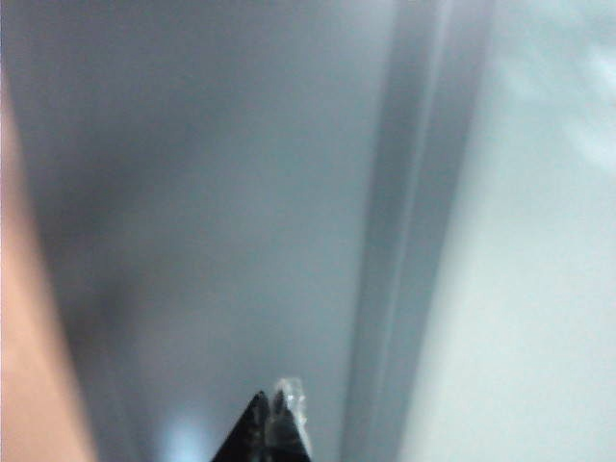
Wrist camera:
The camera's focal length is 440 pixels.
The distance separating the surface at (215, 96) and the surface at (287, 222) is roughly 10 centimeters.
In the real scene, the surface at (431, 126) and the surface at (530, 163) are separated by 8 centimeters, point to point.
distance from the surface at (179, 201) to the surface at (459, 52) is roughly 20 centimeters
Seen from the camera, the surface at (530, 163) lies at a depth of 30 centimeters.
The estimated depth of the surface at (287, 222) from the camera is 32 centimeters.
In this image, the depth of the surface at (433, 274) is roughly 34 centimeters.
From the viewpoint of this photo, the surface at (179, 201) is 30 centimeters away.
